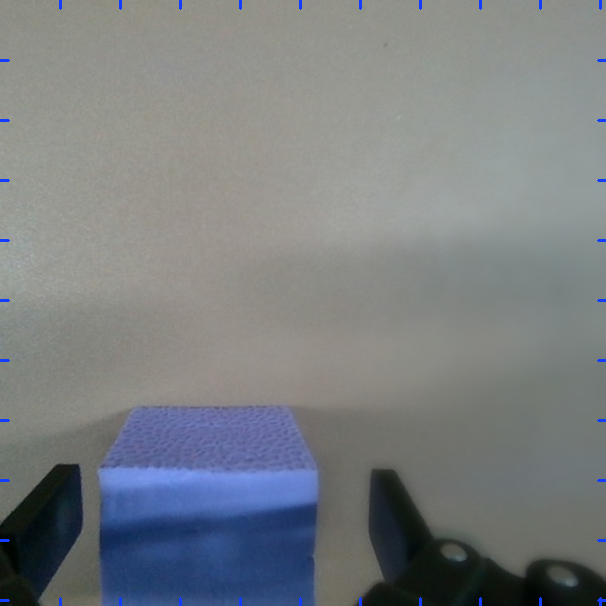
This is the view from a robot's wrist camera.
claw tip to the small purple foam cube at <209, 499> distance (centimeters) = 4
